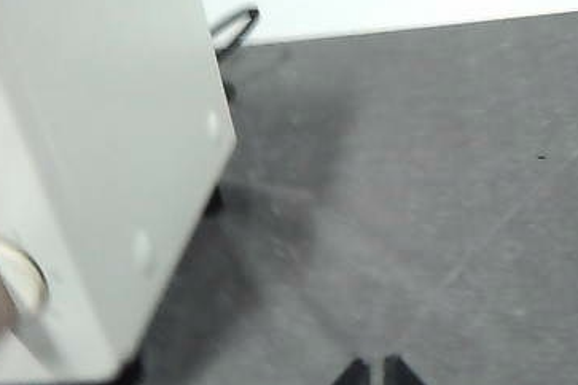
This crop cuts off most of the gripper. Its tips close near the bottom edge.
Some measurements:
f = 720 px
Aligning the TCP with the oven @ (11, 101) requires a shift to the left.
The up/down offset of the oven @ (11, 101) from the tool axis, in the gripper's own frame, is 0.9 inches up.
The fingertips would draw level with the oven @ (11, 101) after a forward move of 4.5 inches.
